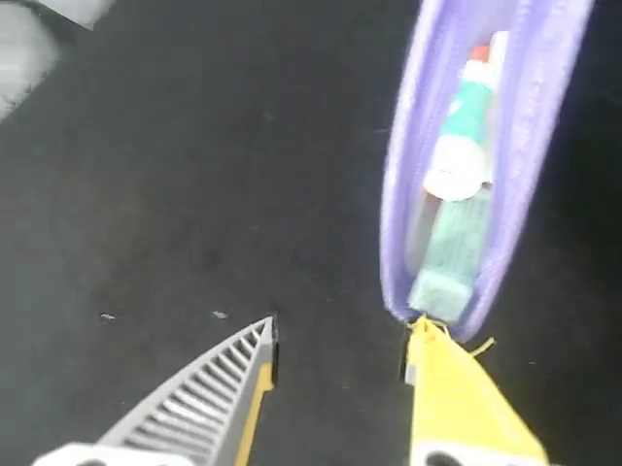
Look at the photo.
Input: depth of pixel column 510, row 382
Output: 10.9 inches
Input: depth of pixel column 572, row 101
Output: 11.5 inches
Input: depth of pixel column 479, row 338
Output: 11.4 inches
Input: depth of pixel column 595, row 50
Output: 11.5 inches
